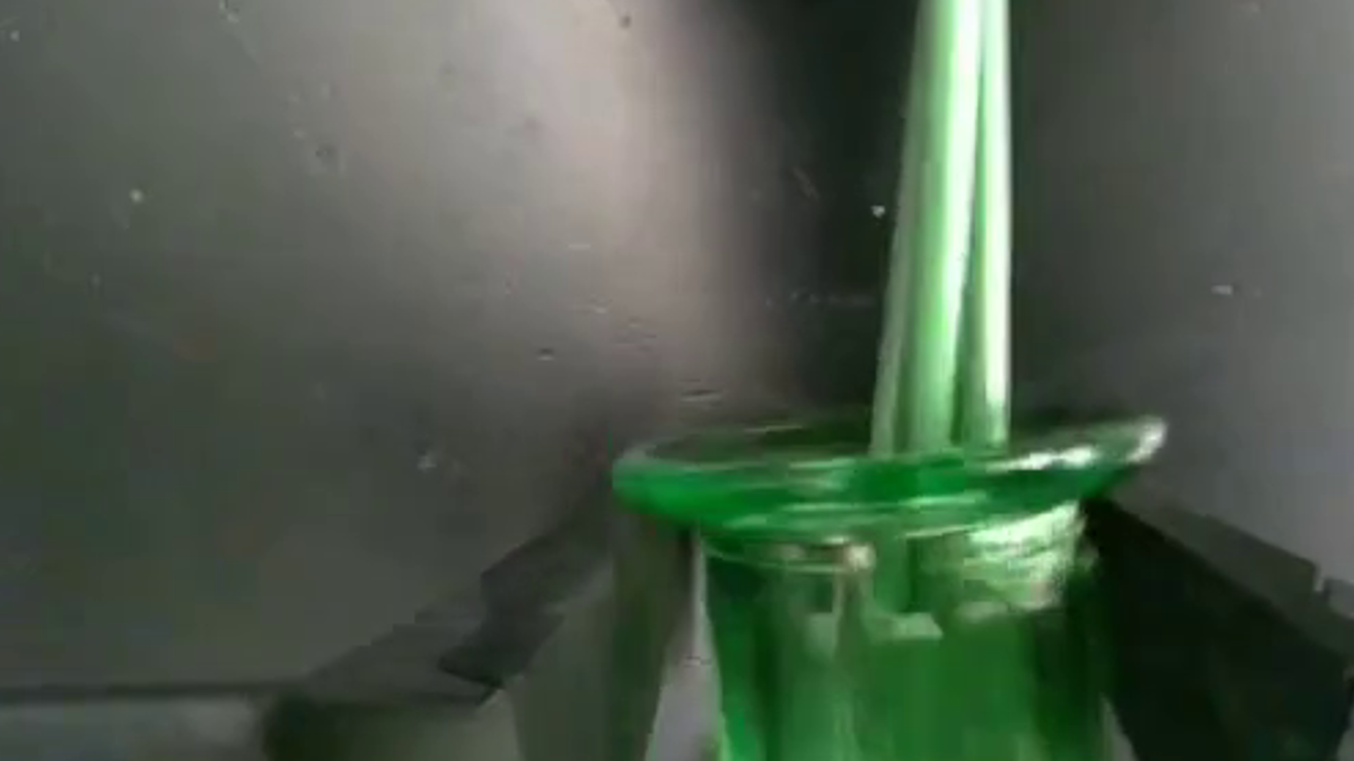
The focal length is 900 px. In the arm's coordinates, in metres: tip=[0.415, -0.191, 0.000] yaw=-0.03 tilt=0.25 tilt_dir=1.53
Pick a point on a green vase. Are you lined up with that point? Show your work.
Green vase: pixel (902, 594)
Spot straight below the gripper: (890, 502)
Error right in the picture ≈ -0.001 m
Error up in the picture ≈ -0.003 m
Picture right, in the arm's axes = (cos(yaw), sin(yaw)) = (cos(-0.03), sin(-0.03)) = (1.000, -0.030)
Picture up, in the arm's axes = (-sin(yaw), cos(yaw)) = (0.030, 1.000)
Move = error right × picture right + error up × picture up = -0.001 × (1.000, -0.030) + (-0.003) × (0.030, 1.000) = (-0.001, -0.003) m
Target = tip + move = (0.415, -0.191) + (-0.001, -0.003) = (0.414, -0.194) m
Distance to move = √((-0.001)² + (-0.003)²) = 0.003 m
Lined up (within 0.02 m)? 0.003 < 0.02, so yes
